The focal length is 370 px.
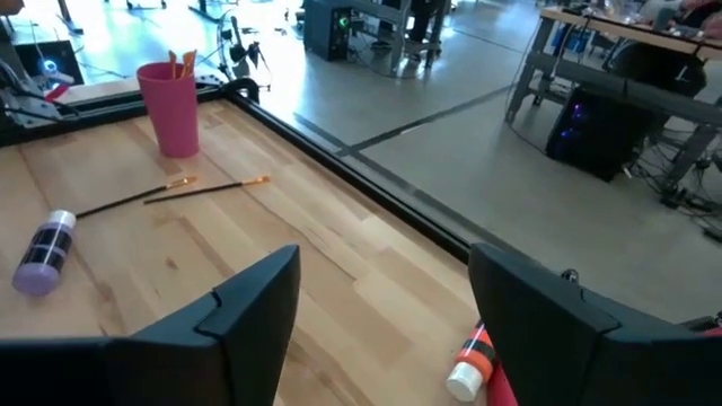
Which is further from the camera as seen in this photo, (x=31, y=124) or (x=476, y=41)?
(x=476, y=41)

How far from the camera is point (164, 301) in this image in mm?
378

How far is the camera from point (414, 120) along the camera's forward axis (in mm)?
2737

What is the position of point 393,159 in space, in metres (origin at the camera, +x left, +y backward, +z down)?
(-0.207, -2.267, -0.245)

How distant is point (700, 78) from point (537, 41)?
94.3 centimetres

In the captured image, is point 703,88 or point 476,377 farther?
point 703,88

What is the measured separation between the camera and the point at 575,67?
238.5cm

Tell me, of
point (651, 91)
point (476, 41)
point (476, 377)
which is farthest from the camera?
point (476, 41)

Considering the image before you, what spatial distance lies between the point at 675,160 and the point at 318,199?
105.70 inches

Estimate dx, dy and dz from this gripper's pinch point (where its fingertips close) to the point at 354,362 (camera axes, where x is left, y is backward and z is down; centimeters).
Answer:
(1.5, -24.3, 13.8)

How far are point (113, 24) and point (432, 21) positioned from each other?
3.10 m

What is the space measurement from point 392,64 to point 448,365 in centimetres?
335.3

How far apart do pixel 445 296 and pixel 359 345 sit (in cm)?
12.3

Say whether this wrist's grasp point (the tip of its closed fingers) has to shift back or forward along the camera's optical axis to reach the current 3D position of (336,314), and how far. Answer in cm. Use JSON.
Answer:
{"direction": "forward", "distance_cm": 28.3}

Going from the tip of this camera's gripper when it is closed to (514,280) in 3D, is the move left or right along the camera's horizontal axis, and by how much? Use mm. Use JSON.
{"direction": "right", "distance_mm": 24}

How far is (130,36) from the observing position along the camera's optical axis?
10.842 feet

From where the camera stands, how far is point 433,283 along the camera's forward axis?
1.446ft

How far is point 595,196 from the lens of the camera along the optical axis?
7.250 feet

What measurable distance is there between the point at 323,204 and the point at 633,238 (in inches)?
81.01

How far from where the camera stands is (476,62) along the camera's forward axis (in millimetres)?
4016

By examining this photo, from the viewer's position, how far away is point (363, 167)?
7.081 feet

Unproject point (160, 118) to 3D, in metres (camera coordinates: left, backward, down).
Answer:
(0.291, -0.535, -0.118)

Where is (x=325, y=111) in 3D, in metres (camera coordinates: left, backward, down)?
(0.247, -2.681, -0.644)

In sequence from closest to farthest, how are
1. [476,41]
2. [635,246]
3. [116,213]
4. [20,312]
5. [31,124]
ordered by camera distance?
[20,312], [116,213], [31,124], [635,246], [476,41]

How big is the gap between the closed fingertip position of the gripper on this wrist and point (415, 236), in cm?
40.0

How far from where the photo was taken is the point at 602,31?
220.9 cm
